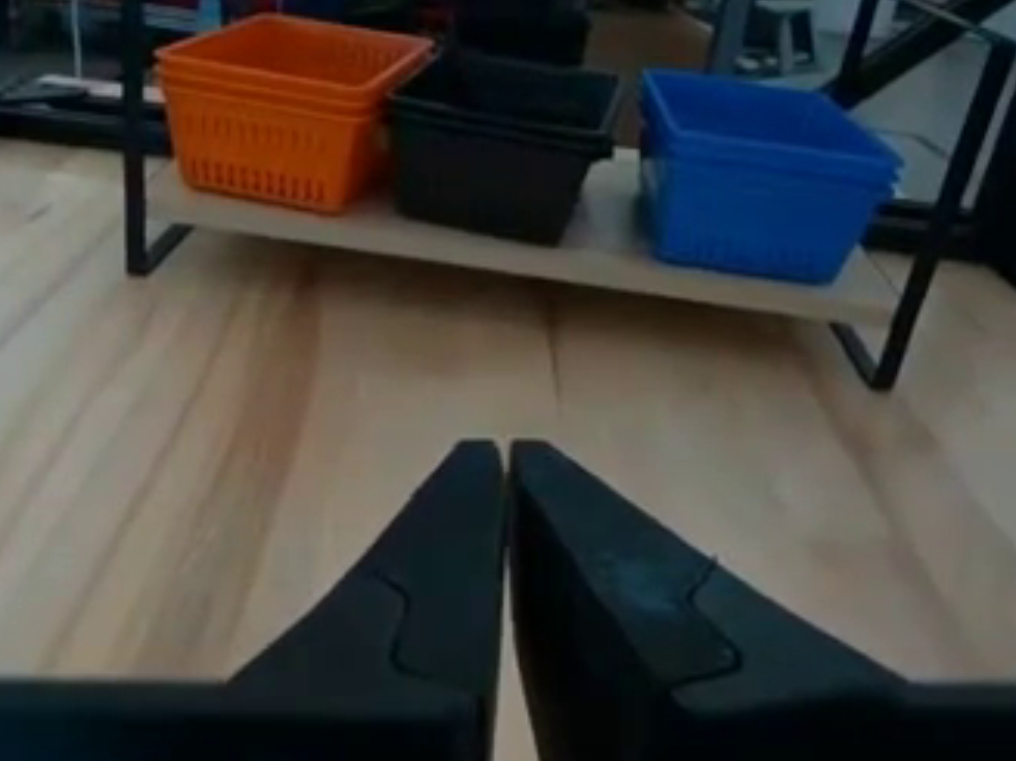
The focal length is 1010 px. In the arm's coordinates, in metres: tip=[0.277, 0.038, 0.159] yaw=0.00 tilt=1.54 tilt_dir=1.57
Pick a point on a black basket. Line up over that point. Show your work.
Black basket: pixel (504, 138)
Where the gripper would land: below the image
Error right in the image ~ 0.030 m
Error up in the image ~ 0.398 m
Image right, in the arm's axes = (cos(yaw), sin(yaw)) = (cos(0.00), sin(0.00)) = (1.000, 0.000)
Image up, in the arm's axes = (-sin(yaw), cos(yaw)) = (0.000, 1.000)
Move = error right * image right + error up * image up = 0.030 * (1.000, 0.000) + 0.398 * (0.000, 1.000) = (0.030, 0.398) m
Target = tip + move = (0.277, 0.038) + (0.030, 0.398) = (0.307, 0.436) m
Distance to move = sqrt(0.030**2 + 0.398**2) = 0.399 m
Lined up before the move (within 0.02 m)? 0.399 >= 0.02, so no
